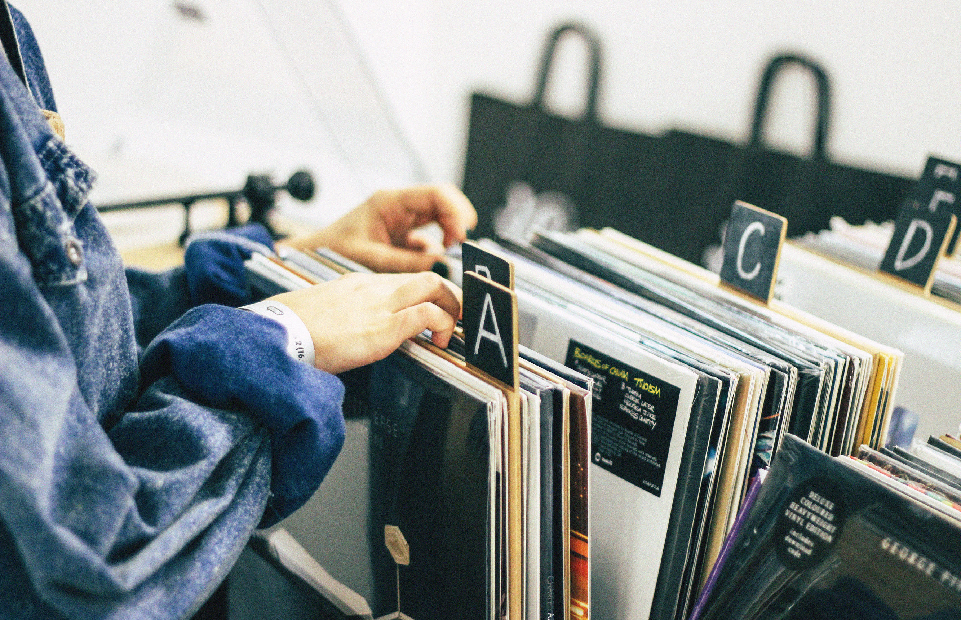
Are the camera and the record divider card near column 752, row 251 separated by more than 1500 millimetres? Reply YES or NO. NO
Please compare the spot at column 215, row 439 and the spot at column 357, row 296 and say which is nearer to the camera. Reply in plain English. I'd say the spot at column 215, row 439.
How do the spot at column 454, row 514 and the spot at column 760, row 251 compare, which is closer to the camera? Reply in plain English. The closer one is the spot at column 454, row 514.
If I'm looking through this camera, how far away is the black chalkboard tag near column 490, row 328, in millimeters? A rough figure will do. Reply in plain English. About 690 millimetres from the camera.
